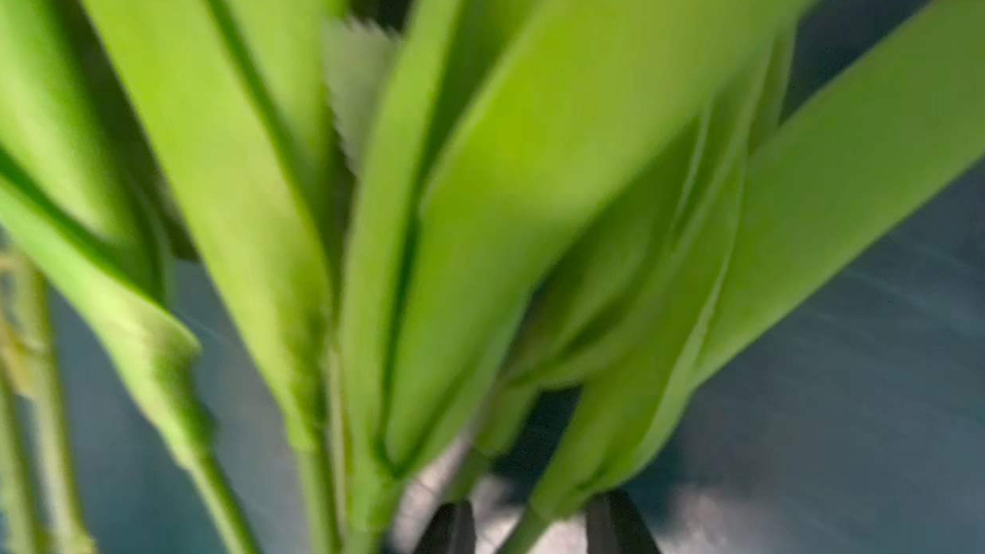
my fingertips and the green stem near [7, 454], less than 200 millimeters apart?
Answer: yes
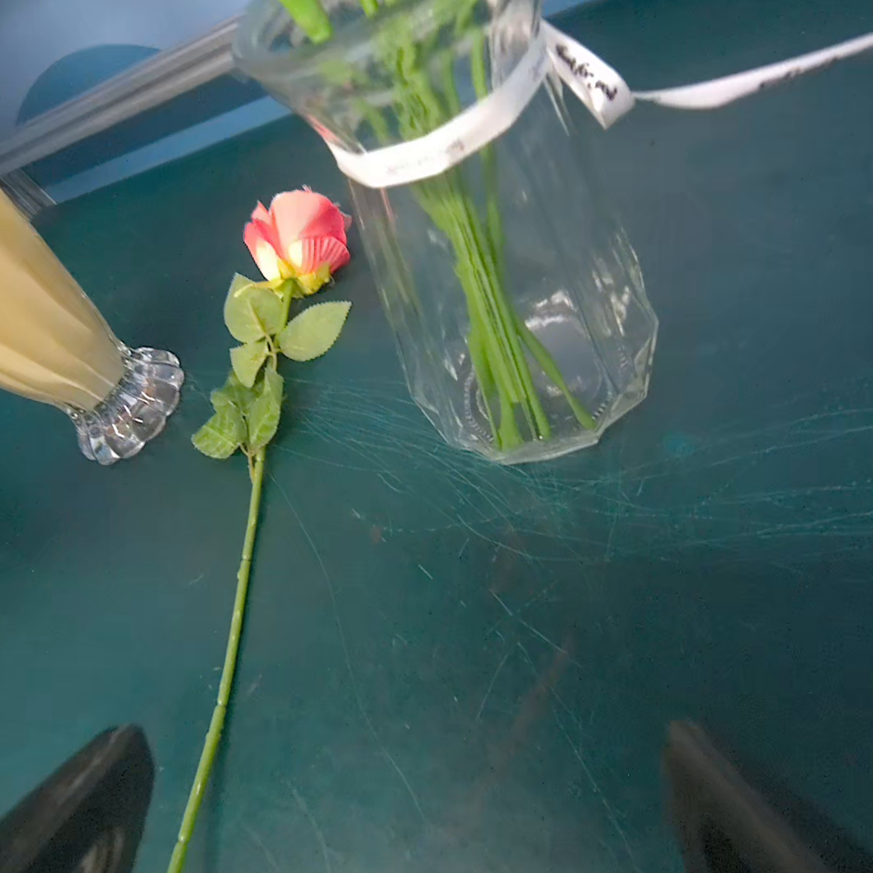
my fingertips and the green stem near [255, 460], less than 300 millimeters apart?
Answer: yes
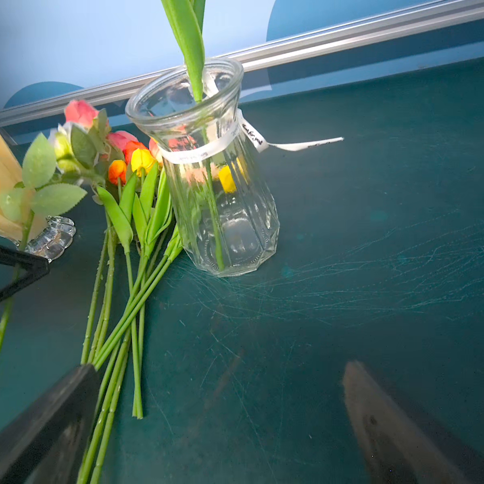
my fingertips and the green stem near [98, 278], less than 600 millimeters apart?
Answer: yes
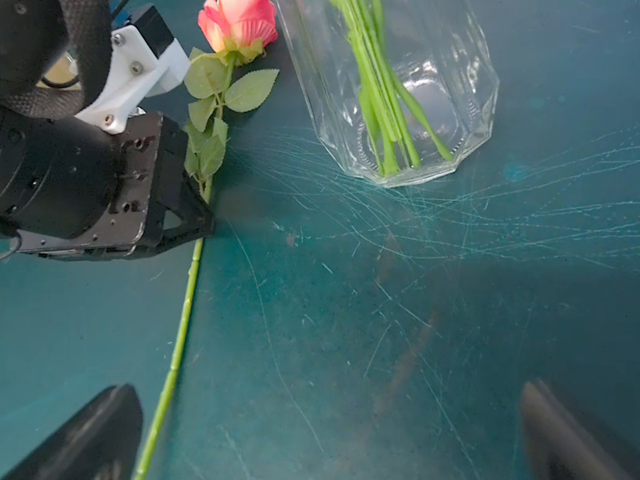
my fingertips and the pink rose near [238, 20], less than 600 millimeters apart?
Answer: yes
